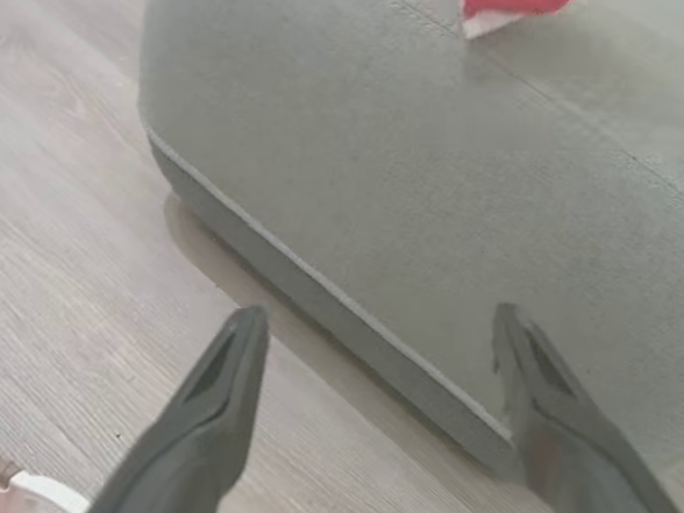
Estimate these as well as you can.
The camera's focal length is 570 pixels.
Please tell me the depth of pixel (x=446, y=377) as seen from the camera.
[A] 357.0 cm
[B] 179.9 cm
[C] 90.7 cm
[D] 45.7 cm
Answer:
[D]
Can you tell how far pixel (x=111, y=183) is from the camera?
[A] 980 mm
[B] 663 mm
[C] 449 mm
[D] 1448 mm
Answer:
[B]
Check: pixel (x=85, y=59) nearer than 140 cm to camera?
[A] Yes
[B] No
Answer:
[A]
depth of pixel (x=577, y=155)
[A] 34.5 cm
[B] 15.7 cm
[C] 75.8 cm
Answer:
[A]
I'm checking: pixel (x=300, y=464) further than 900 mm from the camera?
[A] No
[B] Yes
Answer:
[A]
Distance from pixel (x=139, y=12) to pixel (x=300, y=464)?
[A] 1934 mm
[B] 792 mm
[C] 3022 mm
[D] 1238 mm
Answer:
[B]
